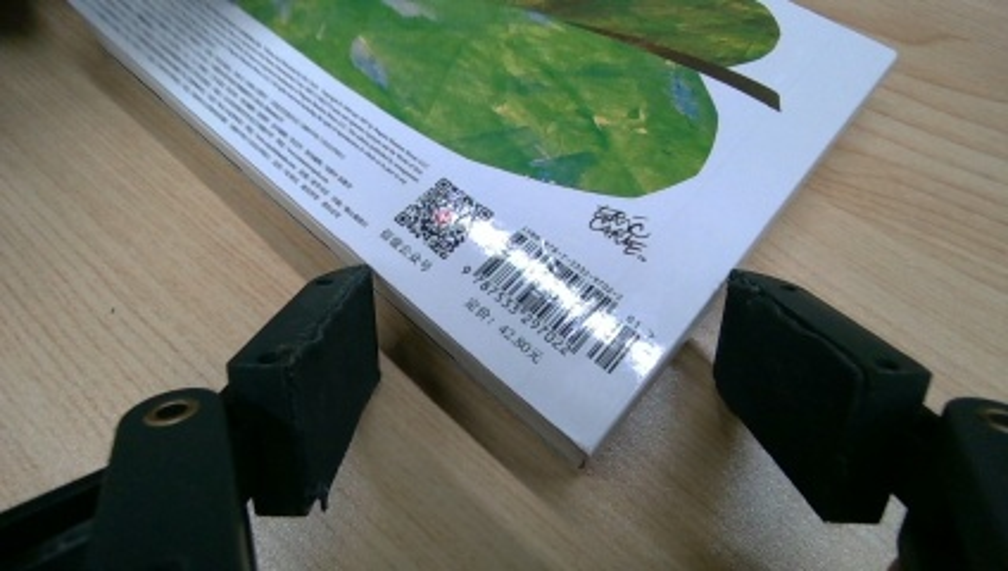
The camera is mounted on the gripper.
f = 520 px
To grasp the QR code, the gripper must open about 1 centimetre.
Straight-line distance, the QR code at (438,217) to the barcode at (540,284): 2 centimetres.
